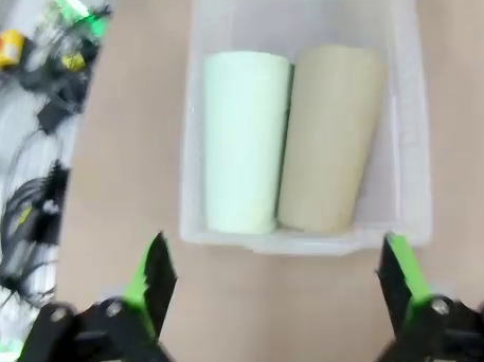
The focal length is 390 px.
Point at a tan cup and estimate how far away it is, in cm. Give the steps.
Location: (339, 82)
Endpoints: (321, 232), (343, 47)
Size in the image = sqrt((343 - 321)**2 + (232 - 47)**2) = 186 px
Physical size ~ 15.2 cm
Distance = focal length * physical size / size in the image = 390 * 15.2 / 186 = 31.9 cm
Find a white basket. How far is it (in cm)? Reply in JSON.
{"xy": [260, 2], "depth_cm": 46.7}
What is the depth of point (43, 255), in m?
0.57
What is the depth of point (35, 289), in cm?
55.0
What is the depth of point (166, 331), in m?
0.36
